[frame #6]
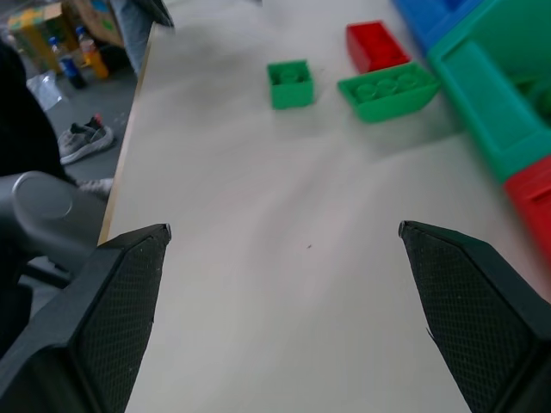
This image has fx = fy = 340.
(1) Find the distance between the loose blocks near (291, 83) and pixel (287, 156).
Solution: 0.060 m
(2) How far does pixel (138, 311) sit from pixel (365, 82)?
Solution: 0.212 m
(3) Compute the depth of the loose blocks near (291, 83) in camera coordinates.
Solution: 0.247 m
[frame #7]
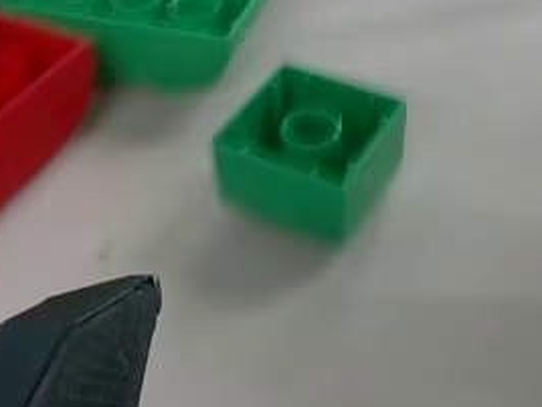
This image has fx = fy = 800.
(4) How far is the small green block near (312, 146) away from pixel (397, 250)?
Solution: 0.027 m
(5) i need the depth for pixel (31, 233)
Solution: 0.176 m
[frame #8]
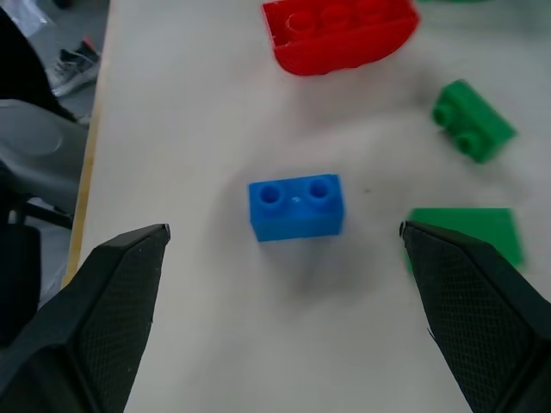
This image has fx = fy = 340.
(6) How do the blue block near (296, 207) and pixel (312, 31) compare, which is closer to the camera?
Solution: the blue block near (296, 207)
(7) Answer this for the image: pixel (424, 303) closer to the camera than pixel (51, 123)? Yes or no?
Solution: yes
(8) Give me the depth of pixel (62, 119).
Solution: 0.350 m
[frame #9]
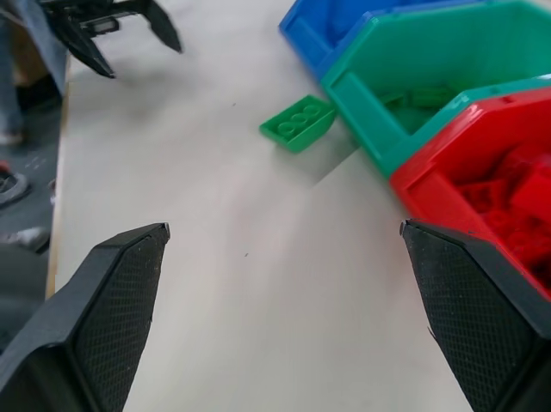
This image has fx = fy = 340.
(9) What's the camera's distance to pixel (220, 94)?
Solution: 0.330 m
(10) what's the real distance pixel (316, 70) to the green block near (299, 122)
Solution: 0.061 m
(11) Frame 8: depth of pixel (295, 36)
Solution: 0.137 m
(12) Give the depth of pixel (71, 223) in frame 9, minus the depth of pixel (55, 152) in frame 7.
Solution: 0.041 m
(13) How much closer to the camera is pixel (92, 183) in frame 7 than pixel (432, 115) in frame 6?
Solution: 0.051 m
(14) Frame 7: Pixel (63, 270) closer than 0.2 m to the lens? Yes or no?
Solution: yes
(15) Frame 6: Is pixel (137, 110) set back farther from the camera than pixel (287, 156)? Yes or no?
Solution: yes
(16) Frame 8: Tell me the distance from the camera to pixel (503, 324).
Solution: 0.061 m
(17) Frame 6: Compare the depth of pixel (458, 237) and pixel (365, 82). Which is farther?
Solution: pixel (365, 82)
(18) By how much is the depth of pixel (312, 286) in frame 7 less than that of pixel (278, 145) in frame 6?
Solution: 0.074 m
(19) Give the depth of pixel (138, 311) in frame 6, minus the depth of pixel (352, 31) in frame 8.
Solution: -0.060 m
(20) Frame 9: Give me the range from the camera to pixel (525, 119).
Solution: 0.189 m
